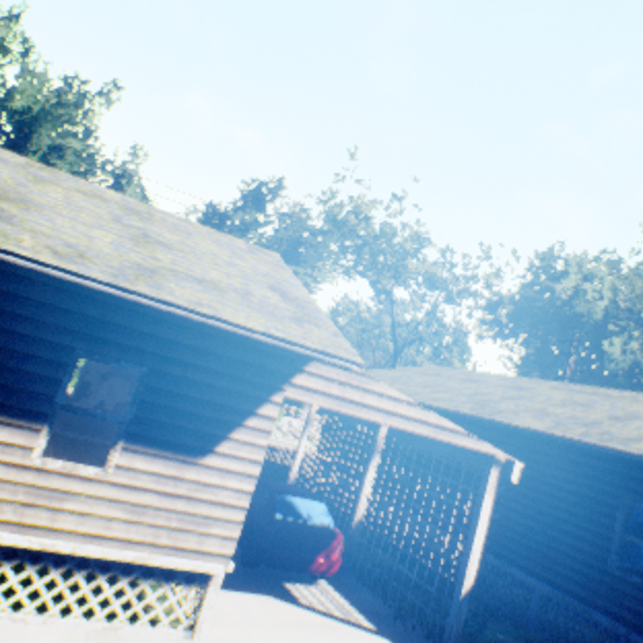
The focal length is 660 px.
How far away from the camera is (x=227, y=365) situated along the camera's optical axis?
10.7 meters

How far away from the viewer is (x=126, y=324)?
1014 cm

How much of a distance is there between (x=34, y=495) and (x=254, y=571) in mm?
6375

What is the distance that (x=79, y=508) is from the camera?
10002 millimetres

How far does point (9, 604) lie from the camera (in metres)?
10.4

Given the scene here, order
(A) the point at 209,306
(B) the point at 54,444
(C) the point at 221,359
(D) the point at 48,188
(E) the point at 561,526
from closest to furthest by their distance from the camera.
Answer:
(A) the point at 209,306
(C) the point at 221,359
(D) the point at 48,188
(E) the point at 561,526
(B) the point at 54,444

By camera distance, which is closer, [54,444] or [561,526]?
[561,526]

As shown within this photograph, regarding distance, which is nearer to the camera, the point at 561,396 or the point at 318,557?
the point at 318,557

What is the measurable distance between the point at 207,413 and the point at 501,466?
6.02 meters

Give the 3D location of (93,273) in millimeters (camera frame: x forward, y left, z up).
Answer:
(8854, 2786, 662)

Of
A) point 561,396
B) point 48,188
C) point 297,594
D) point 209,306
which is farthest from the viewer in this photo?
point 561,396

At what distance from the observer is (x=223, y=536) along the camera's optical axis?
10.7 metres

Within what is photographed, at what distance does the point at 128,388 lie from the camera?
19927 millimetres

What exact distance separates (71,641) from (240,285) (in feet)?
17.8

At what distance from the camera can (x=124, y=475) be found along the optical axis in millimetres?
10199

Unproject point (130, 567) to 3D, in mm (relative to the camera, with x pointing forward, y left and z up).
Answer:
(10371, 2596, -3450)

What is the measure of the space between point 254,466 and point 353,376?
7.00 ft

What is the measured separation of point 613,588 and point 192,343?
10.4 m

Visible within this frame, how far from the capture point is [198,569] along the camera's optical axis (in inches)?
413

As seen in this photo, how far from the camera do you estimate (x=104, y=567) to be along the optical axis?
33.6 ft

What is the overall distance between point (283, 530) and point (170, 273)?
6.73 meters

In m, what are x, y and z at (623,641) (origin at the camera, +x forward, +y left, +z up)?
(13.55, -6.32, -6.59)

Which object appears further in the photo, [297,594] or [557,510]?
[557,510]
